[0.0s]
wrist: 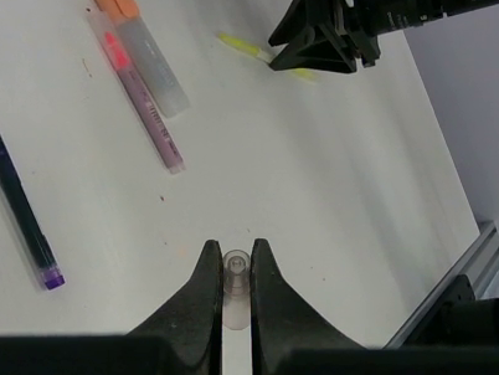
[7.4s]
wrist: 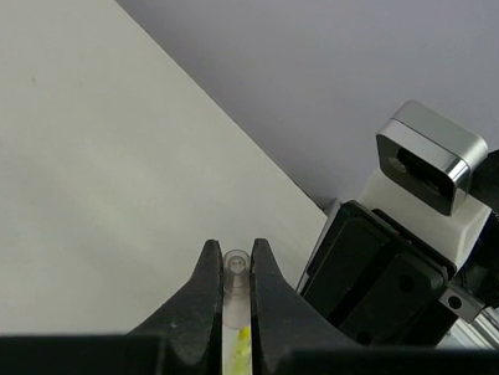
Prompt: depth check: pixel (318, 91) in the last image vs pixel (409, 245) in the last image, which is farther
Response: Pixel (318, 91) in the last image

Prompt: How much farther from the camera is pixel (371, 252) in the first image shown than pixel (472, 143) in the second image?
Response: 305 mm

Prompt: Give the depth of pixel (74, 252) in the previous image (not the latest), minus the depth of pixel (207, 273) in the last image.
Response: 159 mm

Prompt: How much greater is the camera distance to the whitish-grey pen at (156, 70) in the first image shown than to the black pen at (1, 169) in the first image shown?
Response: 89 mm

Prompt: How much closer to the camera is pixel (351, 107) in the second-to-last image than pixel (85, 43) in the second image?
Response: 125 mm

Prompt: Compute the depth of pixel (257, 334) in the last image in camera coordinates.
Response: 79 mm

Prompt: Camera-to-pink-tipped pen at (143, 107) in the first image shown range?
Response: 329 mm

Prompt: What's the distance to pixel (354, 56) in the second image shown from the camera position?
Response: 782 mm

